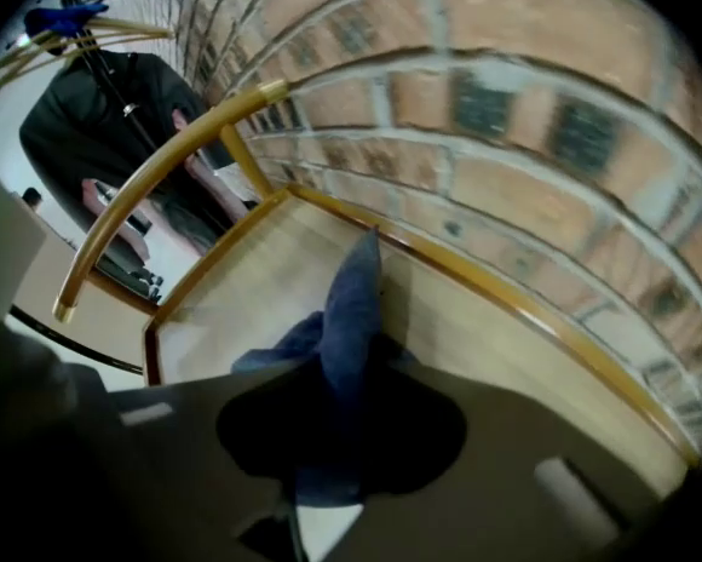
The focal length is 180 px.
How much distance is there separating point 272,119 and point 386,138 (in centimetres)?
22.5

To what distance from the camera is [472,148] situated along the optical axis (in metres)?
0.099

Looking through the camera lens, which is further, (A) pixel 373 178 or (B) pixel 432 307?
(A) pixel 373 178

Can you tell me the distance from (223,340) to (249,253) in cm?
9.7

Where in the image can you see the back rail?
[524,298]

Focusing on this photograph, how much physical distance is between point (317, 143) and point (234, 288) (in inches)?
8.48

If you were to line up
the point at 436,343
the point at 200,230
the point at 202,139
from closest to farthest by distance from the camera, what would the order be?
the point at 436,343 → the point at 202,139 → the point at 200,230

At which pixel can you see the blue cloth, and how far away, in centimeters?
[346, 313], 9.8 centimeters

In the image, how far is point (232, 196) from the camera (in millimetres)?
593

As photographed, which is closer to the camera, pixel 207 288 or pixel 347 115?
pixel 347 115

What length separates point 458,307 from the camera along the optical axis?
4.24 inches

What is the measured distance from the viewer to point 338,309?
0.100m

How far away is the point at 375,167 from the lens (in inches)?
7.17

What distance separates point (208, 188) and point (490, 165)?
70.9 centimetres

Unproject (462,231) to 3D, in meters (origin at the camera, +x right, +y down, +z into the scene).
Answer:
(0.114, -0.049, 0.166)

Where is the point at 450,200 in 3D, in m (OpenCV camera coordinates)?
(0.093, -0.073, 0.149)

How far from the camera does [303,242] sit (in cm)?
17.0

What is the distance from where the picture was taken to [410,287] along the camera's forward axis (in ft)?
0.401

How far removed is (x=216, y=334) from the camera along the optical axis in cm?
14.4
